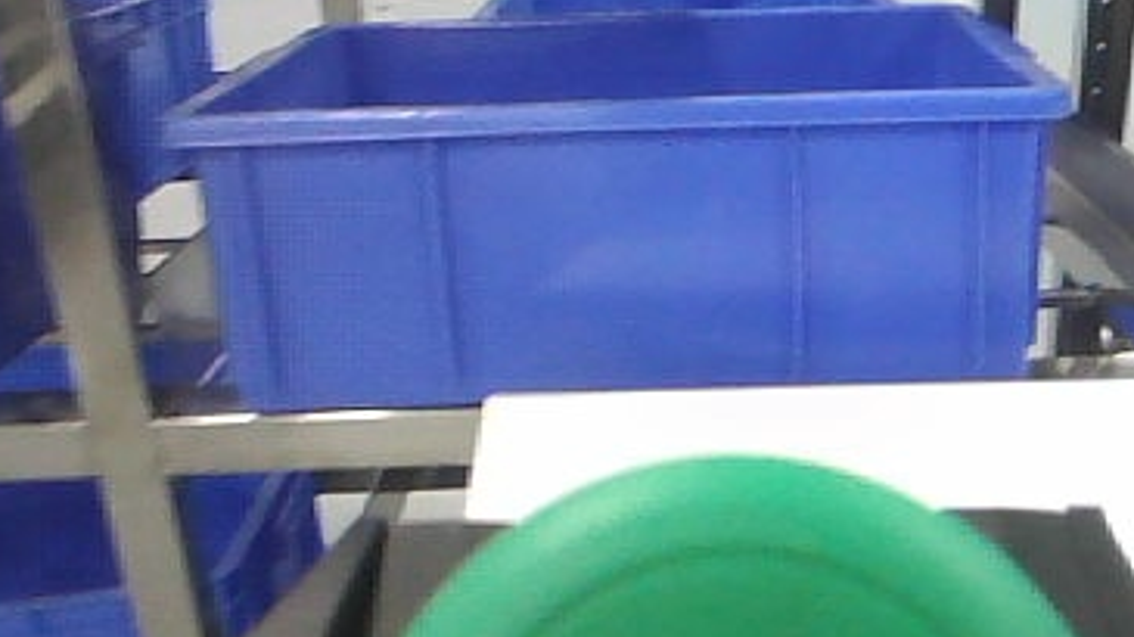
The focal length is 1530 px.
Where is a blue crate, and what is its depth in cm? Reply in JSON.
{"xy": [647, 200], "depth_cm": 80.4}
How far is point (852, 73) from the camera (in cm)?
111.7
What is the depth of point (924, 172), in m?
0.804
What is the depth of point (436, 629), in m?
0.081
